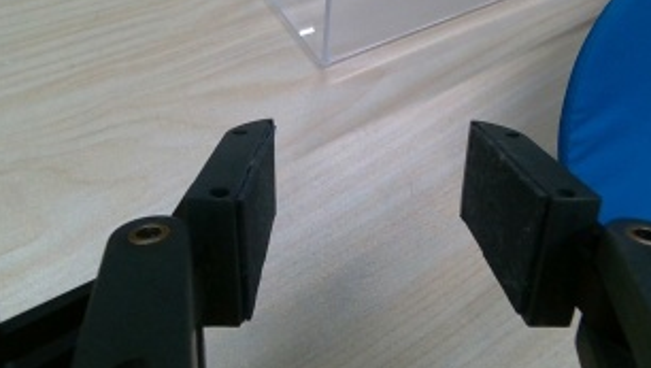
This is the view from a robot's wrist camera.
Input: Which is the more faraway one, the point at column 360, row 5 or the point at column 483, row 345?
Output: The point at column 360, row 5.
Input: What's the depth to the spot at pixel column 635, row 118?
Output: Close to 0.153 m.
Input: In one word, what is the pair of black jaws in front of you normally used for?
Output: Gripping
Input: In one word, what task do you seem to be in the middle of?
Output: Unclear
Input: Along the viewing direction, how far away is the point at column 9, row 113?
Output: It's 0.161 m away.
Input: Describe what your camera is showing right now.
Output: Two black gripper jaws are held open over a pale wood-grain surface, with the corner of a clear plastic container at the top and a curved blue item at the right edge.
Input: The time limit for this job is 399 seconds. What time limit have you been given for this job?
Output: 399 seconds
